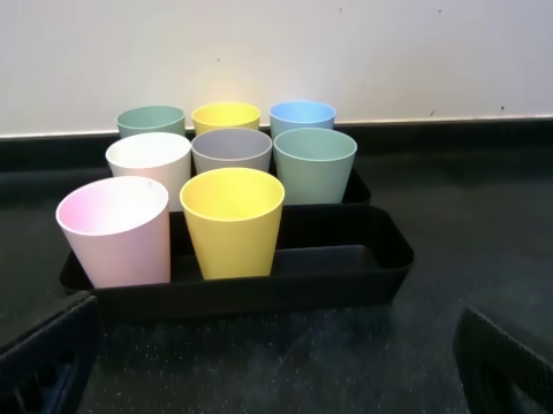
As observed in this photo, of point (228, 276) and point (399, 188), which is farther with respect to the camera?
point (399, 188)

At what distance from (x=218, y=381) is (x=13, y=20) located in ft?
1.379

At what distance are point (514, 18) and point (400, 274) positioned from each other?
0.391 meters

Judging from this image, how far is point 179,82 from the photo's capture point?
17.10 inches

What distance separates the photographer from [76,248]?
24.1cm

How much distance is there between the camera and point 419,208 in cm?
41.8

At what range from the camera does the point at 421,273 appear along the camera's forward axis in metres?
0.332

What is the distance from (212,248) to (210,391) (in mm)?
91

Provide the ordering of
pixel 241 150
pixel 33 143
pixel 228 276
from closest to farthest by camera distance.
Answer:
pixel 228 276 → pixel 241 150 → pixel 33 143

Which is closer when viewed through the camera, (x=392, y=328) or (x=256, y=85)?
(x=392, y=328)

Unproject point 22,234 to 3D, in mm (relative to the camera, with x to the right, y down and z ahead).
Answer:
(-253, 27, 357)

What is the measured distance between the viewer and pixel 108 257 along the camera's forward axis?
0.786ft

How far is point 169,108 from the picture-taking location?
416mm

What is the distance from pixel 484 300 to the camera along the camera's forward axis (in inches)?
12.05

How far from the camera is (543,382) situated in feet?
0.231

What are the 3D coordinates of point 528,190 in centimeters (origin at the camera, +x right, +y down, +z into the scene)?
(30.6, -2.0, 46.7)

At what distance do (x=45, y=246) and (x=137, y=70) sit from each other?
21.9 centimetres
